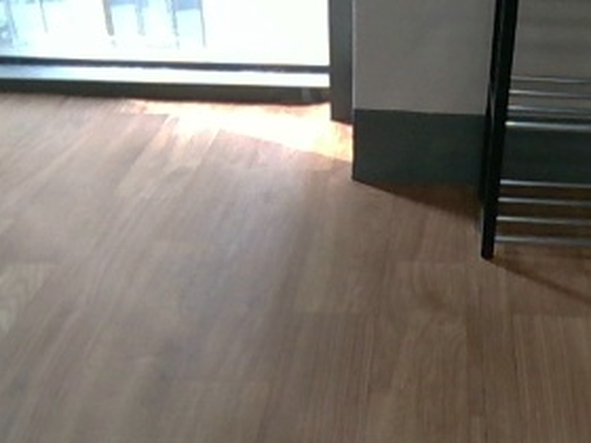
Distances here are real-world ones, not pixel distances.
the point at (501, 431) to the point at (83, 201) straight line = 0.7 metres
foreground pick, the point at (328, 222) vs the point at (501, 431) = The point at (501, 431)
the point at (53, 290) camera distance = 1.1 metres
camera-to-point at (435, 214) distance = 1.2 metres
